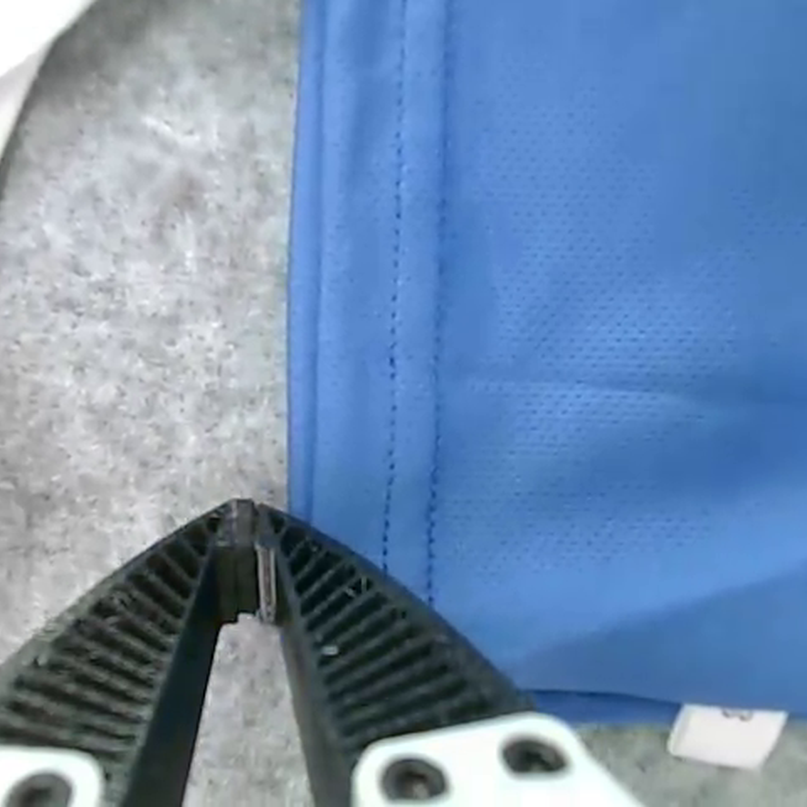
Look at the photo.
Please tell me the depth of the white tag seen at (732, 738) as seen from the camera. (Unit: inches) Around 4.9 in.
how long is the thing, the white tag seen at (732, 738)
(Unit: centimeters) I make the white tag seen at (732, 738) about 1.7 cm.
